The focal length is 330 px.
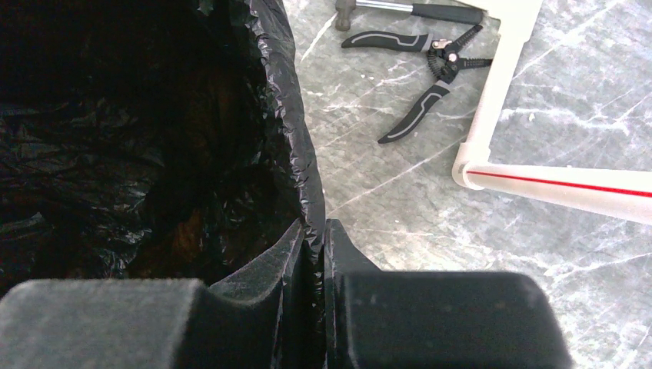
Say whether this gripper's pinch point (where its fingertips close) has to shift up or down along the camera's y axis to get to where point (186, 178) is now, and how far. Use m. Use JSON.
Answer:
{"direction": "up", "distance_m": 0.022}

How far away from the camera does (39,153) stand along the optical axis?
24.5cm

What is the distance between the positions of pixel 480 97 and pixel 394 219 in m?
0.174

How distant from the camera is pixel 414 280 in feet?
0.110

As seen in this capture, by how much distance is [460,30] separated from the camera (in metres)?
0.386

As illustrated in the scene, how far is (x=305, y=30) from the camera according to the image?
0.391 metres

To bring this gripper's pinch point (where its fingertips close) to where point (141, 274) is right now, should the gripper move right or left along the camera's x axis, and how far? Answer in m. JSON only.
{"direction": "left", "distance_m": 0.146}

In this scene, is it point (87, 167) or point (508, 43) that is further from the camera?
point (508, 43)

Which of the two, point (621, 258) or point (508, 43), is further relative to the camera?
point (621, 258)

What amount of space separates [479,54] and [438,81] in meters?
0.060

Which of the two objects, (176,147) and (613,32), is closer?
(176,147)

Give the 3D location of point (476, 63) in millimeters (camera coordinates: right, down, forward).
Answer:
(168, -139, 387)

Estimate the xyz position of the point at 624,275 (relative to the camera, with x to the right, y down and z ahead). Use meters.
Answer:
(0.367, 0.116, 0.413)

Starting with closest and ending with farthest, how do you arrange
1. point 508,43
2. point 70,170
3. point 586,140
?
point 70,170 < point 508,43 < point 586,140

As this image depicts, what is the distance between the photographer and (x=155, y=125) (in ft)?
0.856

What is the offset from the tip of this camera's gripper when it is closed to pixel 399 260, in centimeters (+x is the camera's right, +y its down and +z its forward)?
(9.0, 7.8, 26.6)

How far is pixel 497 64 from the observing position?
371mm

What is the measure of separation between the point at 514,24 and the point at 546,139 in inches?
5.50

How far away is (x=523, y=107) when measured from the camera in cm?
39.6

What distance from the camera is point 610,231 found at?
0.409 m

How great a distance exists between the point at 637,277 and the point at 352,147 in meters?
0.393

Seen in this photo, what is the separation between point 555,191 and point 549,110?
0.237 meters

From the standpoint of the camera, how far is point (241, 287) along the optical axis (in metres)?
0.073

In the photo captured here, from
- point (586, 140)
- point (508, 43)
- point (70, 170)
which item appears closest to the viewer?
point (70, 170)

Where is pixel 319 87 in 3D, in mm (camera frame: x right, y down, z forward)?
(-15, -114, 397)

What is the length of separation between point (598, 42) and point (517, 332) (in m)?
0.497

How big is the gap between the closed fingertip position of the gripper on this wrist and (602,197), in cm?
15.2
